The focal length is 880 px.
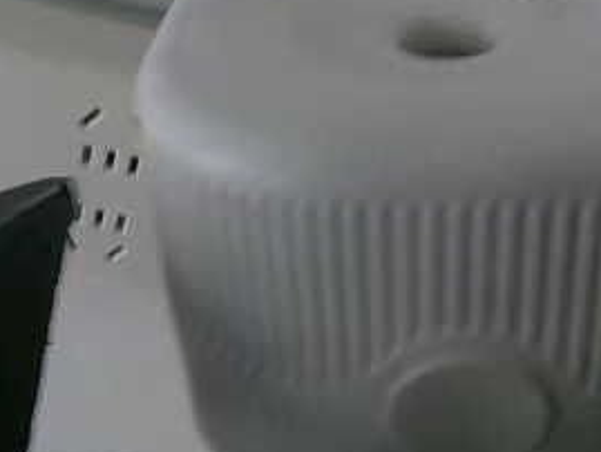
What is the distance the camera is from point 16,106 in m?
0.220

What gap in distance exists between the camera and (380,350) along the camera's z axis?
70mm

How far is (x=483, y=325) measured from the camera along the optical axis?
68mm

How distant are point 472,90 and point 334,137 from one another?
0.013 meters

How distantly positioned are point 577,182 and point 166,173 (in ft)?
0.105

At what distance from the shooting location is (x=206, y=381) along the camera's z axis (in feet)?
0.262

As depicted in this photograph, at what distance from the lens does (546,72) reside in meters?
0.071

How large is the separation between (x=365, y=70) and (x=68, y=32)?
158 millimetres

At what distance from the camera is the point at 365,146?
65 mm

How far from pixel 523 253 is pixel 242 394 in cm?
2.8

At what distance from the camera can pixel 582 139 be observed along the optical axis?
6.4cm

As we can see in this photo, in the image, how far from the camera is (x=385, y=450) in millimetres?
76

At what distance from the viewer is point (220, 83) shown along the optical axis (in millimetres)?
72

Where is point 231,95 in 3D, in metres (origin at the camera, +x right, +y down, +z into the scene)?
(-0.006, -0.011, 0.071)

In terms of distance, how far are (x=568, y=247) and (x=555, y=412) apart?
0.61 inches

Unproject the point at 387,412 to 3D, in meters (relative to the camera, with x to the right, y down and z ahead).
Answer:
(0.007, 0.015, 0.074)

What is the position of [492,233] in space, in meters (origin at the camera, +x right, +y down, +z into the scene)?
(0.014, 0.000, 0.065)

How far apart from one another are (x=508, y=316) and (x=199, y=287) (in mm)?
25
